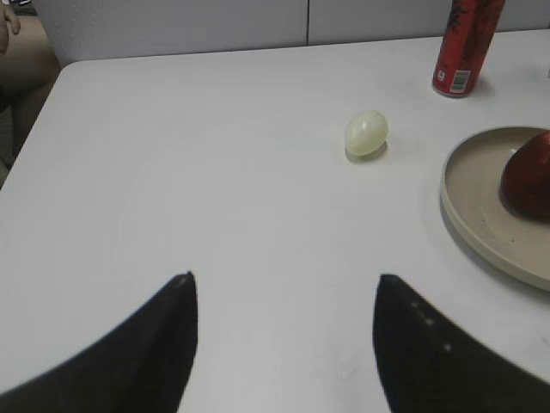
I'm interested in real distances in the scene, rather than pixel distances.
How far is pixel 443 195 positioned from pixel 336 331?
0.161 meters

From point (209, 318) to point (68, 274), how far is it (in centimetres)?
14.2

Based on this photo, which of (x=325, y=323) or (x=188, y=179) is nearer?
(x=325, y=323)

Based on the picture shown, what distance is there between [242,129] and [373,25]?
0.292 meters

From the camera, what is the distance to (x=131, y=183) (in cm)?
46.1

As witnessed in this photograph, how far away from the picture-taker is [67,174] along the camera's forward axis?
478 mm

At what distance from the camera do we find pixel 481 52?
50.1 cm

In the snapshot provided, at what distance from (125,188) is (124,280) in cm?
11.6

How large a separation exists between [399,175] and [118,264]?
296 millimetres

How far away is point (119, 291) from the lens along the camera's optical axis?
1.221 feet

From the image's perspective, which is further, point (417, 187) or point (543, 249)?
point (417, 187)

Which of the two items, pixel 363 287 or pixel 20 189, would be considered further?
pixel 20 189

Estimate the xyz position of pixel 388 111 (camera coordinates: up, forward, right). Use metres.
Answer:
(0.102, 0.535, 0.144)

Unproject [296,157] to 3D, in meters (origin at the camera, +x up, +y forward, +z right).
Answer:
(0.040, 0.479, 0.024)

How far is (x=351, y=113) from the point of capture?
1.749ft

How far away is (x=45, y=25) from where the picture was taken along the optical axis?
0.612 meters

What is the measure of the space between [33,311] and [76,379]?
1.154 feet

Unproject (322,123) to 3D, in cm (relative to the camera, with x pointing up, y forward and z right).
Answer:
(8.5, 52.0, 5.9)

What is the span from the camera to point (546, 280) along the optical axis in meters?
0.324

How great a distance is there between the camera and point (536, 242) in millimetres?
380

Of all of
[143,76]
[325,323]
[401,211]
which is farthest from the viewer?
[143,76]

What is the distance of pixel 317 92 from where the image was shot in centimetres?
56.7

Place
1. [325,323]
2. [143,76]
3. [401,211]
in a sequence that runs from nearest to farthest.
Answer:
1. [325,323]
2. [401,211]
3. [143,76]
